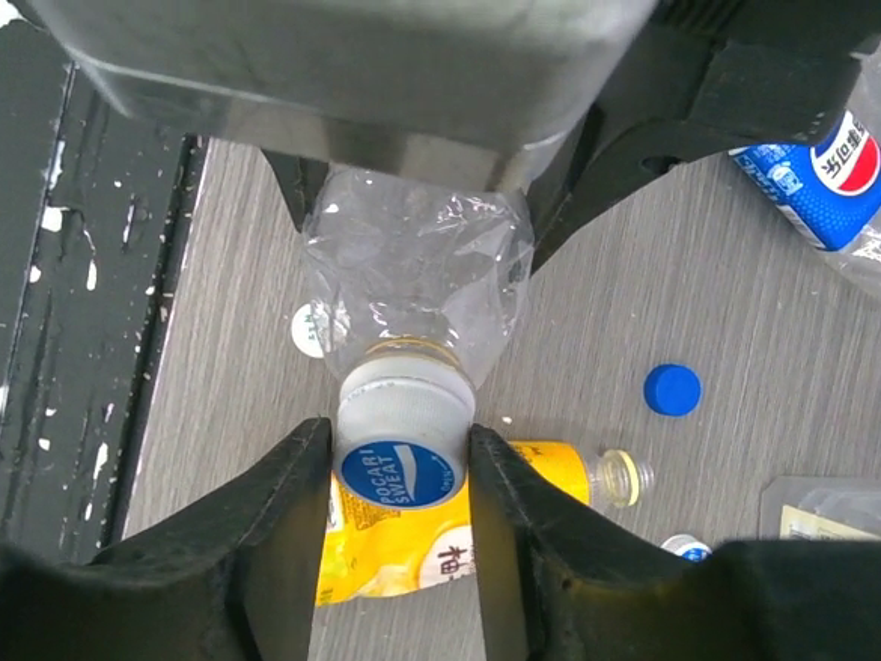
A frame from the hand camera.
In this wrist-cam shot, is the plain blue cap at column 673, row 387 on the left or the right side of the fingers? Right.
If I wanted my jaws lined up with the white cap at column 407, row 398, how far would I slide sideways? Right: 0.3 cm.
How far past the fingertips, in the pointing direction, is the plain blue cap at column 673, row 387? About 14.4 cm.
